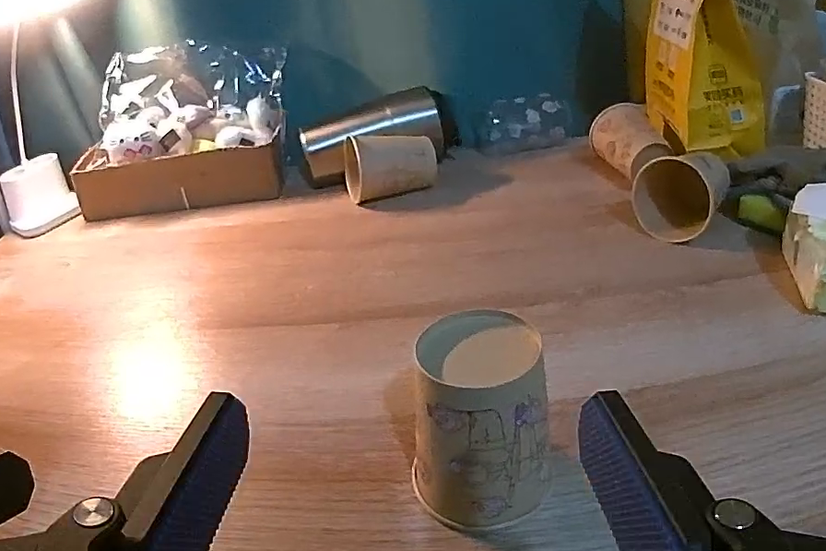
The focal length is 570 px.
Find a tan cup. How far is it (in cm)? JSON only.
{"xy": [479, 473], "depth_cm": 22.7}
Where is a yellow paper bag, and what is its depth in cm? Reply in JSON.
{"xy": [705, 94], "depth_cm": 48.1}
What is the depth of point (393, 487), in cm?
26.8
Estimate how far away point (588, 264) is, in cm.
43.1
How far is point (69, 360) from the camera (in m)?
0.377
